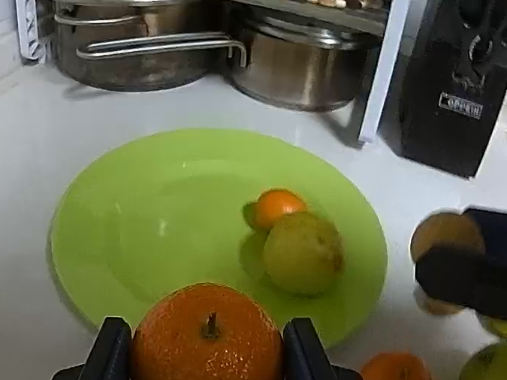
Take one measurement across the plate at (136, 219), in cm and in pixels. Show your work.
Actual size ≈ 22.4 cm
Edges: (51, 220), (387, 246)
Apparent size = √((387 - 51)² + (246 - 220)²) = 337 px
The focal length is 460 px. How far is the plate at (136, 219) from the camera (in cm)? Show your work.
Depth = focal length × actual size / apparent size = 460 × 22.4 / 337 = 30.6 cm
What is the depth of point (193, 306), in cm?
11.3
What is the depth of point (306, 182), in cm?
35.1
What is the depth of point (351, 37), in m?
0.40
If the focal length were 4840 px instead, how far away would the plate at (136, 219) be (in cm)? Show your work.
Depth = focal length × actual size / apparent size = 4840 × 22.4 / 337 = 321.7 cm
